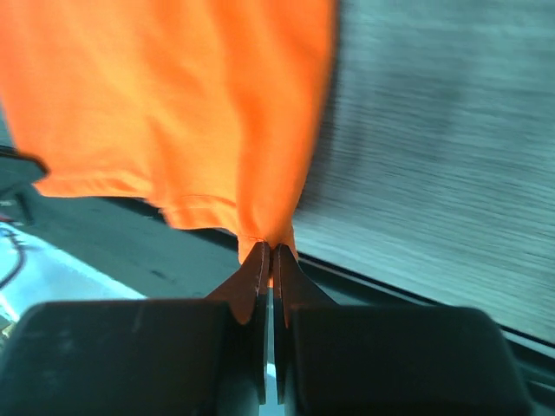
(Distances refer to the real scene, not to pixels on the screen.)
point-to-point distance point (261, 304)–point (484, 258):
11 centimeters.
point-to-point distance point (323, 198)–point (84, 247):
29 centimeters.
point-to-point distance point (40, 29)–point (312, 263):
20 centimeters.
